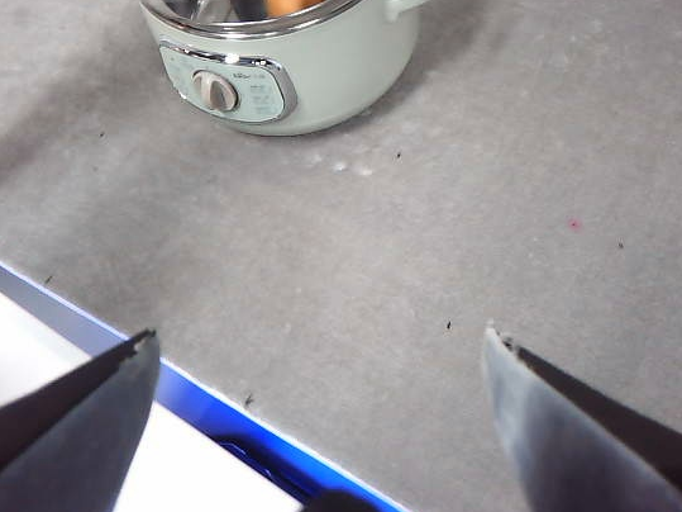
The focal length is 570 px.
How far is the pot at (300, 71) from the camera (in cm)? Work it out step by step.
Physical size ≈ 22.5 cm
Opposite edges: (152, 33), (416, 33)
Apparent size = 416 − 152 = 264 px
Depth = focal length × physical size ÷ apparent size = 570 × 22.5 ÷ 264 = 48.6 cm
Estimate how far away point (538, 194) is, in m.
0.475
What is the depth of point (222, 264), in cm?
48.7
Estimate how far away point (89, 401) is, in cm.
9.5
